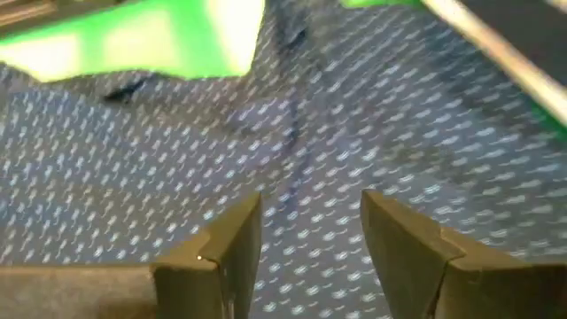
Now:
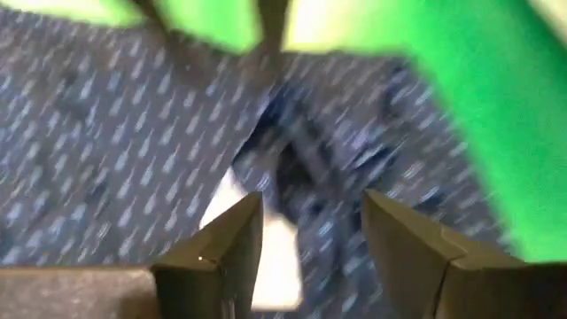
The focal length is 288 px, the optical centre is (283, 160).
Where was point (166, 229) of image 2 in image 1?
hidden
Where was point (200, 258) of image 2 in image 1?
on the gripper
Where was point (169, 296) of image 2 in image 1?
on the gripper
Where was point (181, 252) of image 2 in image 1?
on the gripper
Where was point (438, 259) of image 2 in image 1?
on the gripper
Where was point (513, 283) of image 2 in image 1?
on the gripper
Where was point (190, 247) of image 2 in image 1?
on the gripper
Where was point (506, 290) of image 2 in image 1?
on the gripper
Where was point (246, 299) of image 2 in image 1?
on the gripper
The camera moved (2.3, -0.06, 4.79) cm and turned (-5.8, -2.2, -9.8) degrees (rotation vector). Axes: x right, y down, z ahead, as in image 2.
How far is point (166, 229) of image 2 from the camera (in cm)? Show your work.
Same point in image 1: hidden, so can't triangulate
Estimated depth: about 20.9 cm
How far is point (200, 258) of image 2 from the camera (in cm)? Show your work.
Same point in image 1: it moves with the camera, so can't triangulate
Estimated depth: about 6.0 cm
